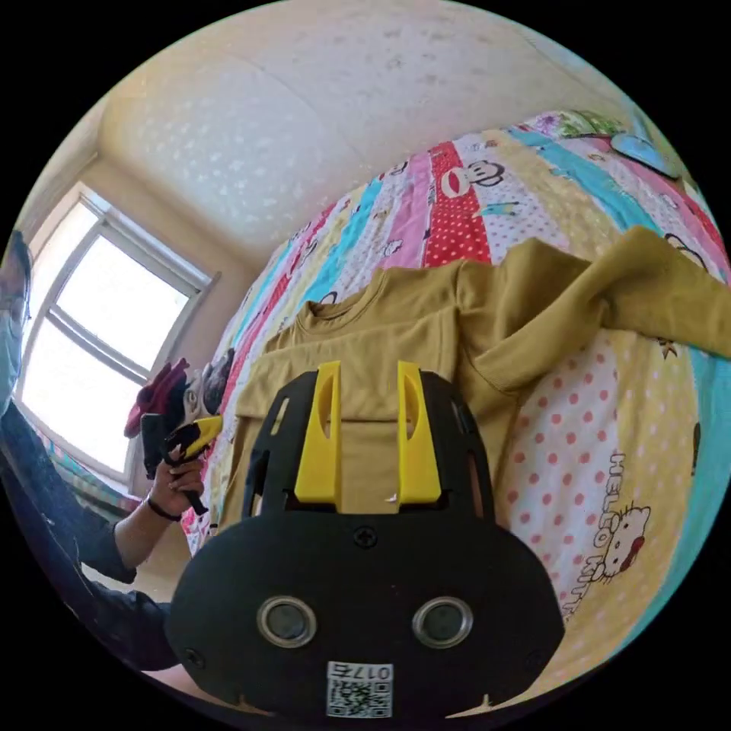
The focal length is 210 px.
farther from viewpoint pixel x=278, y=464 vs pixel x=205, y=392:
Pixel x=205, y=392
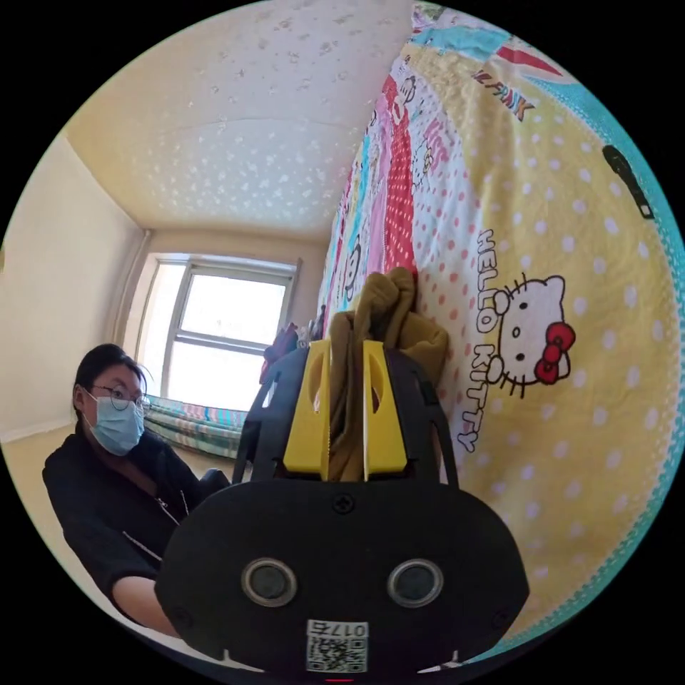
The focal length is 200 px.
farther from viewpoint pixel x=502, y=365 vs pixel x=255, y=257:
Pixel x=255, y=257
